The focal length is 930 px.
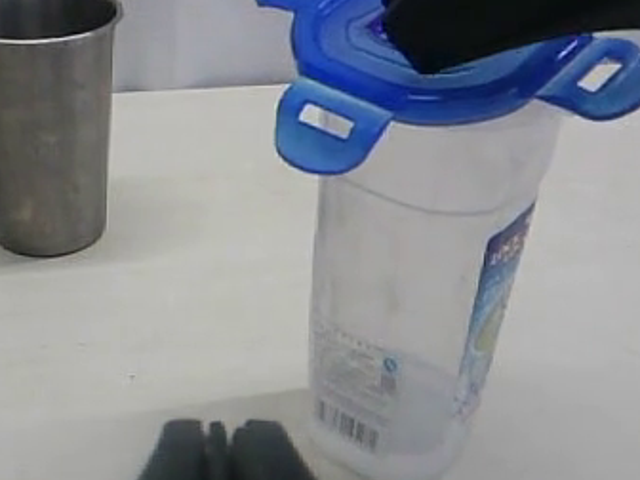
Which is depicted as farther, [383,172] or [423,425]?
[423,425]

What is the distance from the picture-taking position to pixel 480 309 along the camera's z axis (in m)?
0.330

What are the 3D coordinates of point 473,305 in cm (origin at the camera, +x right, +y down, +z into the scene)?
(5.2, 2.3, 32.7)

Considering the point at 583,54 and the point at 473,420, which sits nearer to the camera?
the point at 583,54

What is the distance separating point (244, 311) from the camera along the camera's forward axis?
46.8cm

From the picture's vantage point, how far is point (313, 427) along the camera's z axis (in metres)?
0.388

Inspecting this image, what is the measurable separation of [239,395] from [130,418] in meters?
0.049

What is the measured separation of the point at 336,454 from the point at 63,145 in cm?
20.6

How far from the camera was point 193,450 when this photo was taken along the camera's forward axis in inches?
4.05

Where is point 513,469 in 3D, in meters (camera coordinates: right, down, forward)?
(0.078, 0.094, 0.388)

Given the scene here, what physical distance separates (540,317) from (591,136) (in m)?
0.238

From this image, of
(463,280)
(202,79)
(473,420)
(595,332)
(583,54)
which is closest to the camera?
(583,54)

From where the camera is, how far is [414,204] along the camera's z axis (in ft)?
0.992

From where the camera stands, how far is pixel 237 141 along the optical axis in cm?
63.5

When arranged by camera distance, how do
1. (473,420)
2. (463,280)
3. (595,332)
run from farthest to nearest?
(595,332)
(473,420)
(463,280)

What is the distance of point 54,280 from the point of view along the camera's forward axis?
47.7 cm

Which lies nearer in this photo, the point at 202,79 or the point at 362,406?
the point at 362,406

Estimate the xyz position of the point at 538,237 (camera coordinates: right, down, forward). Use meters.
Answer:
(0.125, -0.001, 0.554)

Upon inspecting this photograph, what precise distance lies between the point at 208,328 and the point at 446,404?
0.457ft

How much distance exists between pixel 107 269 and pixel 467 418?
21.4 centimetres

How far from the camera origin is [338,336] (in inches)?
13.62

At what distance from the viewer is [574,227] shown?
1.857 feet

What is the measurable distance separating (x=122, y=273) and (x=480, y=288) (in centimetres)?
23.0
